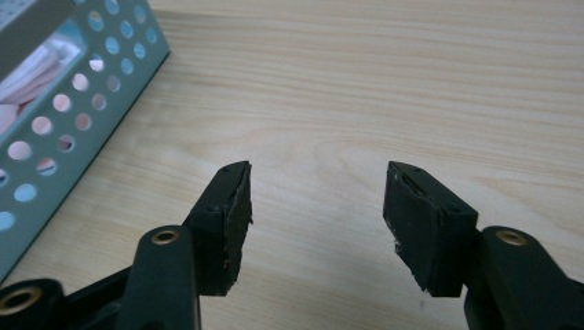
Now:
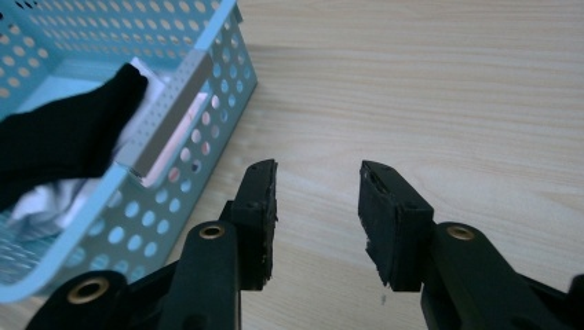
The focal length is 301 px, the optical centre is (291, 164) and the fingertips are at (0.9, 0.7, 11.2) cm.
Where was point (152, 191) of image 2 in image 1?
out of view
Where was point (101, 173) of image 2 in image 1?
out of view
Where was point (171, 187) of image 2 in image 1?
[15, 167]
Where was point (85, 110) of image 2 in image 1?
out of view
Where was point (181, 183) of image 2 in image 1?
[35, 163]
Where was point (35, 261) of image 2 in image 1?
out of view
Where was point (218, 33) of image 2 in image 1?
out of view
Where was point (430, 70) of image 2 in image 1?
[365, 44]
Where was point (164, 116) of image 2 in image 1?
out of view
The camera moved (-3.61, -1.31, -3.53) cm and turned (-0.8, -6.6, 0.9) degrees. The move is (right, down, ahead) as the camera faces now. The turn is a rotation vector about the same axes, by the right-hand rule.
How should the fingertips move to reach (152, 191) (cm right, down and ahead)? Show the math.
Same point in image 1: out of view, so can't triangulate
Estimated depth ~ 17.1 cm
Right of the camera = (x - centre x) * depth / focal length = (152 - 291) * 17.1 / 301 = -7.9 cm
Down from the camera = (y - centre y) * depth / focal length = (191 - 164) * 17.1 / 301 = 1.5 cm
From the fingertips = (right, down, depth) - fingertips = (-7.9, 1.5, 17.1) - (0.9, 0.7, 11.2) = (-8.8, 0.8, 5.9) cm
Would the fingertips close on that exact spot? no
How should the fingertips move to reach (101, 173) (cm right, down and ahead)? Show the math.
Same point in image 1: out of view, so can't triangulate
Estimated depth ~ 21.9 cm
Right of the camera ~ -14.0 cm
Down from the camera ~ 0.7 cm
From the fingertips = (right, down, depth) - fingertips = (-14.0, 0.7, 21.9) - (0.9, 0.7, 11.2) = (-14.9, 0.0, 10.7) cm
Would the fingertips close on that exact spot? no
